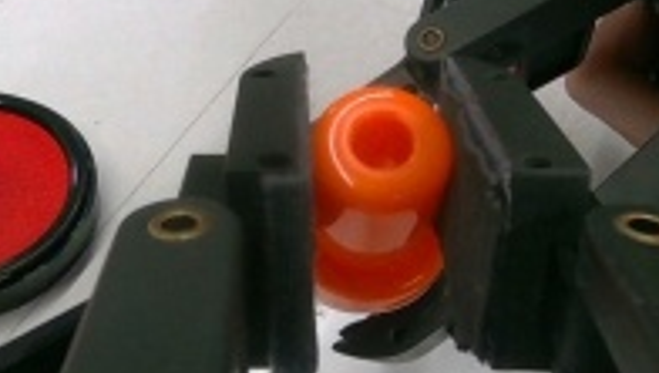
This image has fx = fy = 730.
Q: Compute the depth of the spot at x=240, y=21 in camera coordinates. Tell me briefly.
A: The spot at x=240, y=21 is at a depth of 0.266 m.
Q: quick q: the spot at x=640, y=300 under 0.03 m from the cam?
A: nope
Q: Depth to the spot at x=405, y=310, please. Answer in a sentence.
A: As far as I can tell, the spot at x=405, y=310 is 0.124 m from the camera.
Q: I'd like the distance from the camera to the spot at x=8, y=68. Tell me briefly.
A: The spot at x=8, y=68 is at a depth of 0.235 m.
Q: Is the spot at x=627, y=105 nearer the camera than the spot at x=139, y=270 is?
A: nope
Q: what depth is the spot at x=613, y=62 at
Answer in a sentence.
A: The distance from the camera to the spot at x=613, y=62 comes out to 0.181 m.
